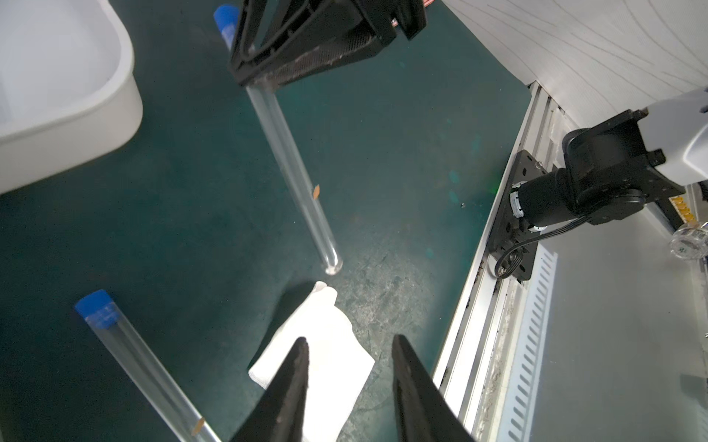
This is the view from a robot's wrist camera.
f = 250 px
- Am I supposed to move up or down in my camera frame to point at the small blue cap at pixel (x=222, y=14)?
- That's a move up.
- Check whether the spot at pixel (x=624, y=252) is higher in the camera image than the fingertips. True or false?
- True.
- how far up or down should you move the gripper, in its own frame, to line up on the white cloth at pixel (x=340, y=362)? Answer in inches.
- Move 4.5 in down.
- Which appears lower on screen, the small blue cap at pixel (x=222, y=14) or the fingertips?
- In the picture, the fingertips appear lower than the small blue cap at pixel (x=222, y=14).
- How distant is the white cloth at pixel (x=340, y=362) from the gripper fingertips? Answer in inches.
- About 5.3 in straight-line.
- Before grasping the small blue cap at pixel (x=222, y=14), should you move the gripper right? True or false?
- False.
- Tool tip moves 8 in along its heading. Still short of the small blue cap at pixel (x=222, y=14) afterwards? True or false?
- False.
